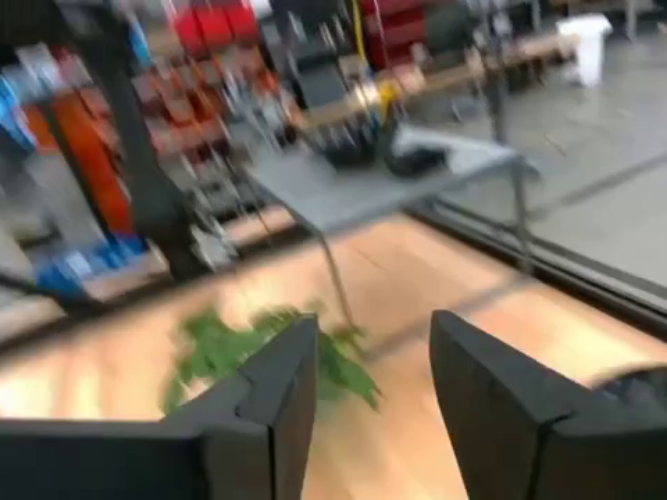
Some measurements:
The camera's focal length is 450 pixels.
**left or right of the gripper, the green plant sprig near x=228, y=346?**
left

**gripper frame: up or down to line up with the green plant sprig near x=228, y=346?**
down

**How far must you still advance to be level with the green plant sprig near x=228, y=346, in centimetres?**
17.7 cm

